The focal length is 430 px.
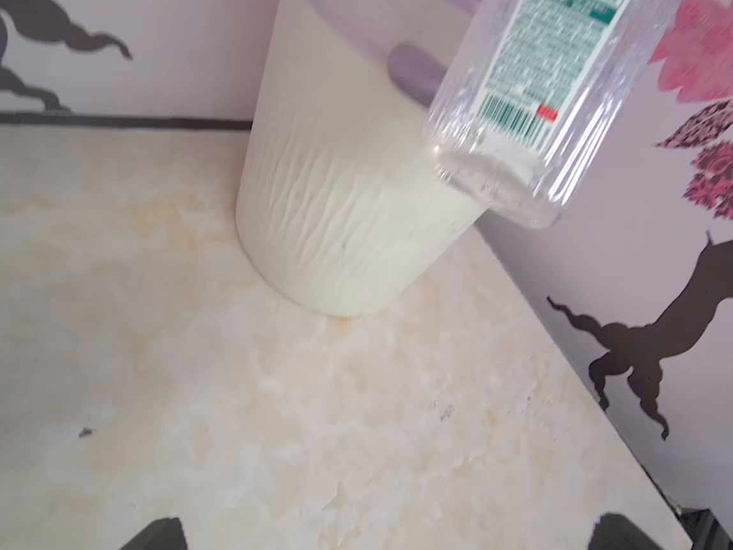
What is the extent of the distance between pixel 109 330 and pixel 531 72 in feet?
1.162

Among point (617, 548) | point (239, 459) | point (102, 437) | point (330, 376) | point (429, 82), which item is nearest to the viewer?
point (617, 548)

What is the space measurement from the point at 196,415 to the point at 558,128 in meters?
0.325

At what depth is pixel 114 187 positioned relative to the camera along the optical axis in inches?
17.06

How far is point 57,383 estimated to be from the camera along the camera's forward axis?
31.8cm

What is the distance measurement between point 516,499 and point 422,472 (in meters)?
0.118

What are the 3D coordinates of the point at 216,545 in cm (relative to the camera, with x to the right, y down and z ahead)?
(-10.7, 18.1, 30.2)

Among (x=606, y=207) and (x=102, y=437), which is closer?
(x=102, y=437)

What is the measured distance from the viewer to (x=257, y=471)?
0.342 metres

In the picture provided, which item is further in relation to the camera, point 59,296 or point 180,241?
point 180,241

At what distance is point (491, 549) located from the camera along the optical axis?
39.4cm

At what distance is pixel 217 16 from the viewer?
1.661ft

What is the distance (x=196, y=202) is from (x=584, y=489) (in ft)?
1.776

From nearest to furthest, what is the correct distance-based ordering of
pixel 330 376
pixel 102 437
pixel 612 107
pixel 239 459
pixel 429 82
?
pixel 612 107
pixel 429 82
pixel 102 437
pixel 239 459
pixel 330 376

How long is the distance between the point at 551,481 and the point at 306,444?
0.977 feet

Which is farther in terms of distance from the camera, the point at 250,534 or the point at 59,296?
the point at 59,296

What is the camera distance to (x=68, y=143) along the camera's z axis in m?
0.440

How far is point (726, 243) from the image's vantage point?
1.683 feet

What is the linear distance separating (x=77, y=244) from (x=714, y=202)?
0.697m

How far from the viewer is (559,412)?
545mm

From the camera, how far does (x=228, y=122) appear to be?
59.4 centimetres

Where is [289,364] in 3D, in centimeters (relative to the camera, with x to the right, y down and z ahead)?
(-7.2, 8.1, 41.0)

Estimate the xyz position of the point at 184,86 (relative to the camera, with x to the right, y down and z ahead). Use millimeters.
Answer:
(-219, -212, 541)
